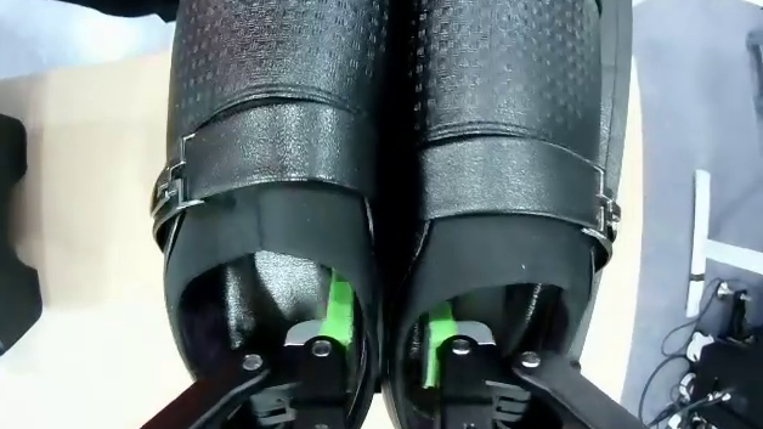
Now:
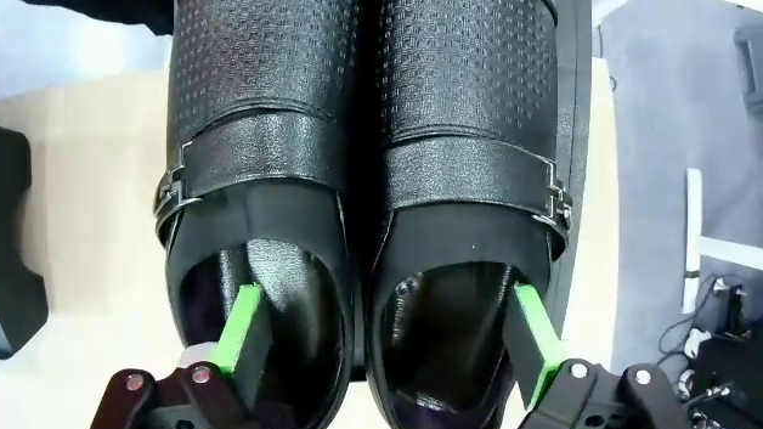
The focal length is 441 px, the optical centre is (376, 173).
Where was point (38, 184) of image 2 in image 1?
[33, 173]
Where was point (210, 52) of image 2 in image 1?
[219, 31]
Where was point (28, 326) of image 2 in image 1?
[21, 322]
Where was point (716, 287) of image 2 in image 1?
[720, 291]
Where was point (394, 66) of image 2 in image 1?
[430, 53]
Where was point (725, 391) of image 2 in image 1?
[726, 397]
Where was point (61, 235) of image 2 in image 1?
[56, 226]
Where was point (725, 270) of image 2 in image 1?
[730, 274]
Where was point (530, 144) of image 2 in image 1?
[578, 146]
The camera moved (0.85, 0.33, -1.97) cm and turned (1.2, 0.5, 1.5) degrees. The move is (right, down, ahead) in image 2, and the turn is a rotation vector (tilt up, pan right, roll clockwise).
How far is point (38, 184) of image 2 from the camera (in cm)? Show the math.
Same point in image 1: (33, 173)
Lens distortion: too large to triangulate
Depth ≈ 30.0 cm
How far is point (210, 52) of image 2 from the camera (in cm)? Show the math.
Same point in image 1: (219, 31)
Lens distortion: too large to triangulate
Depth ≈ 14.0 cm
